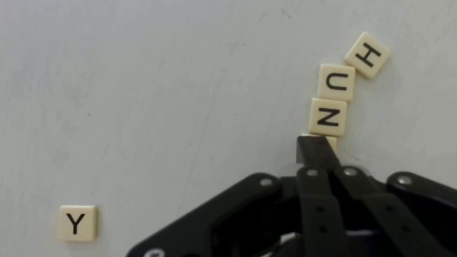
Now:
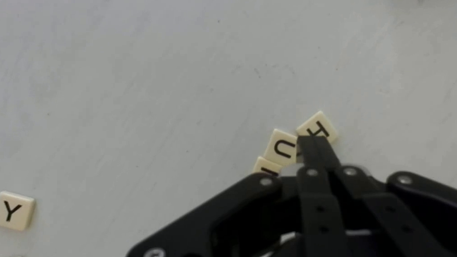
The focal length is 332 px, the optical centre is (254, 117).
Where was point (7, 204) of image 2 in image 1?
[70, 216]
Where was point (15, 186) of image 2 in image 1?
[72, 197]
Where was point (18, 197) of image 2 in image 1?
[79, 206]
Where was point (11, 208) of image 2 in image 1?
[75, 220]
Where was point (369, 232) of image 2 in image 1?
on the gripper
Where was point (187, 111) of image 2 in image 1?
[225, 72]
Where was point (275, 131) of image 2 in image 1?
[322, 67]
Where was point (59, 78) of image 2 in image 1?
[90, 74]
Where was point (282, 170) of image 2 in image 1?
[342, 104]
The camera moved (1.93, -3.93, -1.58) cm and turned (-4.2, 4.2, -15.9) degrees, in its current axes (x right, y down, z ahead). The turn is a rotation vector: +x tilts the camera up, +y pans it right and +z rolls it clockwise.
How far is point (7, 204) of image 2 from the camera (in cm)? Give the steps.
In image 1: (70, 216)
Lens distortion: small
With the camera's turn undone = (70, 216) rotated by (4.2, -4.2, 15.9) degrees = (22, 135)
Disparity in y = 135 - 204 = -69 px
Pixels from centre = 135 - 117 = 18 px
Depth = (focal length × move down - pixels from centre × move ahead) / disparity = (332 × (-3.93) - 18 × (-1.58)) / (-69) = (-1304.76 - (-28.44)) / (-69) = -1276.32 / (-69) = 18.5 cm
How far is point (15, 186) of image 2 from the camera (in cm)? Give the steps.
In image 1: (72, 197)
Lens distortion: small
With the camera's turn undone = (72, 197) rotated by (4.2, -4.2, 15.9) degrees = (29, 117)
Disparity in y = 117 - 186 = -69 px
Pixels from centre = 117 - 117 = 0 px
Depth = (focal length × move down - pixels from centre × move ahead) / disparity = (332 × (-3.93) - 0 × (-1.58)) / (-69) = (-1304.76 - 0) / (-69) = -1304.76 / (-69) = 18.9 cm
